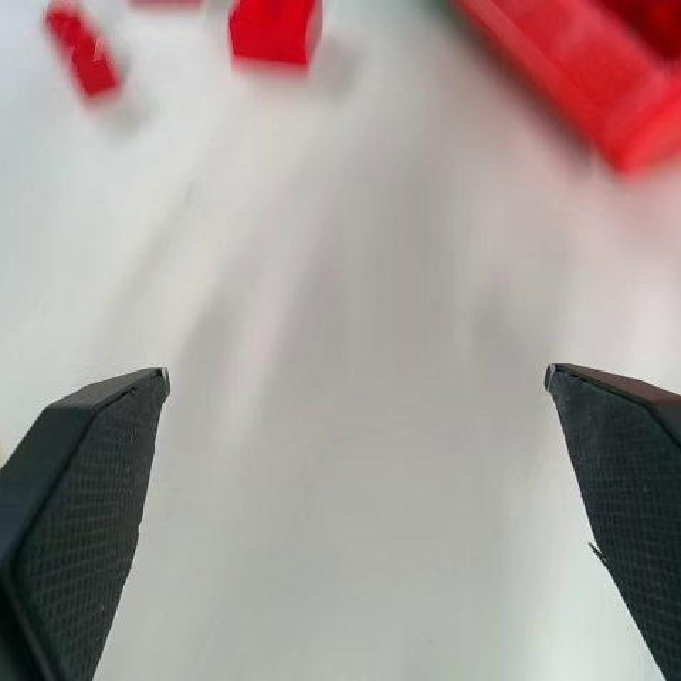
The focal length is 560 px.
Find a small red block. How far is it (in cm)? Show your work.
Pixel: (277, 31)
Edges: (230, 33), (319, 33)
Apparent size = 319 - 230 = 89 px
Actual size ≈ 3.6 cm
Distance = focal length * actual size / apparent size = 560 * 3.6 / 89 = 22.7 cm
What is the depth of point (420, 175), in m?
0.207
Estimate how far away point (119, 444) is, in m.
0.080
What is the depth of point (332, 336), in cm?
17.4
